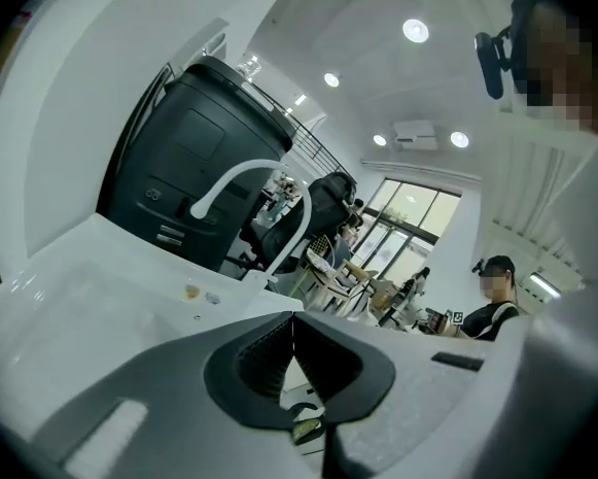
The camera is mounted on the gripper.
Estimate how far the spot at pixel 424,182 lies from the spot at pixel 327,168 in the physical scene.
3.90m

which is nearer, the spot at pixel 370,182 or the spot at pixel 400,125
The spot at pixel 400,125

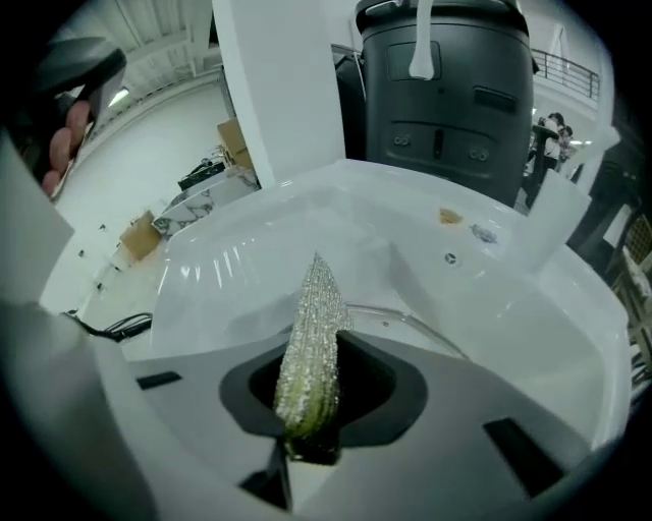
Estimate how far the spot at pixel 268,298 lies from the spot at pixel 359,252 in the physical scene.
0.16m

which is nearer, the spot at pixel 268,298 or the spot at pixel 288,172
The spot at pixel 268,298

